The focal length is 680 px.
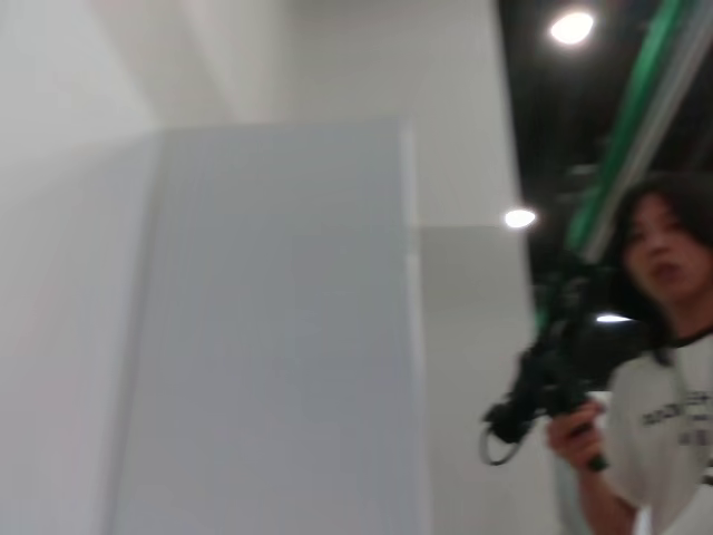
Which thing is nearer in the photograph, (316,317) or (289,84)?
(316,317)

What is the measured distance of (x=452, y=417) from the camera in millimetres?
1907

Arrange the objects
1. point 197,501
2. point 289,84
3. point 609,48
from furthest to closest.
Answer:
point 609,48
point 289,84
point 197,501

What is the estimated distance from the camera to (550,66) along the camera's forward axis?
13.890 feet

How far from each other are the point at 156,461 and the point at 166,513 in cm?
6.4

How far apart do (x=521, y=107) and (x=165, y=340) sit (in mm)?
4163

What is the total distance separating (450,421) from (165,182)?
117.1 cm

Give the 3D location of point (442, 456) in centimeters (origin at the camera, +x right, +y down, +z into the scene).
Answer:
(25.5, 50.7, 186.1)

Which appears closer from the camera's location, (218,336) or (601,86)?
(218,336)

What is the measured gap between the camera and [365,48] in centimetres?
252.5

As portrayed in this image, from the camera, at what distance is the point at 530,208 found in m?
5.781

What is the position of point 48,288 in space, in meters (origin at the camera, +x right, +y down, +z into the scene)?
(-0.320, 0.018, 0.730)

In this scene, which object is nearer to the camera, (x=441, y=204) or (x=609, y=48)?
(x=441, y=204)

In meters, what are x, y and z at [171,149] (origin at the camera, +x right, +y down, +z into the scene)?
(-0.279, -0.190, 1.067)

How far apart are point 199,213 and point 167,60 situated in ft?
1.074

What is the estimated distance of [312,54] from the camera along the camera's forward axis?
254.1 centimetres

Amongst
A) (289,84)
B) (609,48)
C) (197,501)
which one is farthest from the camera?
(609,48)

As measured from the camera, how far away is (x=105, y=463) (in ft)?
2.745

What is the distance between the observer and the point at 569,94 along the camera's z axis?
4.378 m

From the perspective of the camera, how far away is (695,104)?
403.6cm

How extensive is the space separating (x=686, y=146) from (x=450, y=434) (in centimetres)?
333.9

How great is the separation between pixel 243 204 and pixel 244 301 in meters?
0.157

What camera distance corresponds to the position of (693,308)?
1.108 m
